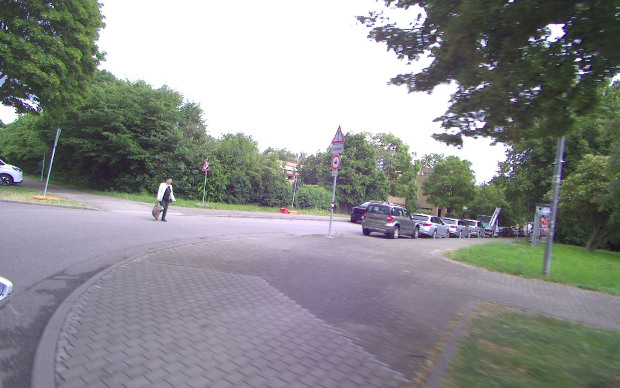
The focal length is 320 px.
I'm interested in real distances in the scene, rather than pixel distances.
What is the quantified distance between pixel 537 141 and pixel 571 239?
3681 cm

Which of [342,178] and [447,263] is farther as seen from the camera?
[342,178]

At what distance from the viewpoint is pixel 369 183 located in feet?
126

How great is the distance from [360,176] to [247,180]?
1624 centimetres

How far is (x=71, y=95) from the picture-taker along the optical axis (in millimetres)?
16449

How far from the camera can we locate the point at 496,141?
629 cm

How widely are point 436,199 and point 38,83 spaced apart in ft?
157

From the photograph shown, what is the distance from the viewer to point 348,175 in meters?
36.3

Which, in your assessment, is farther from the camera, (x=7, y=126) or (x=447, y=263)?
(x=7, y=126)

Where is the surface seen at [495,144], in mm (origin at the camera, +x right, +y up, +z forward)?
(3693, 1125, 6377)

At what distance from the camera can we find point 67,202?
13813 millimetres

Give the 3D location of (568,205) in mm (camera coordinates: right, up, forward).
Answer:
(19904, -186, 24702)

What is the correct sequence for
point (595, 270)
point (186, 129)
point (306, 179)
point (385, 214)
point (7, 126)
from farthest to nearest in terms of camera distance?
point (306, 179) → point (7, 126) → point (186, 129) → point (385, 214) → point (595, 270)

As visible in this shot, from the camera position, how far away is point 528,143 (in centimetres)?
597

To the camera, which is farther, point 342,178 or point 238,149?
point 342,178

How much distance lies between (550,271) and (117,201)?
1817cm

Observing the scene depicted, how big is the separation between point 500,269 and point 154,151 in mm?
20421

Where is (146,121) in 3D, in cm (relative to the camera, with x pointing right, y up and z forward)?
(-1308, 621, 2530)

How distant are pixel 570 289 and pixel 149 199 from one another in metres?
18.9

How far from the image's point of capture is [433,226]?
19.0m

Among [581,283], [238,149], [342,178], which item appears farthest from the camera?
[342,178]

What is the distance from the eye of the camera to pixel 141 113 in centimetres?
2220

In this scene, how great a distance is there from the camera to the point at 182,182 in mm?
21353
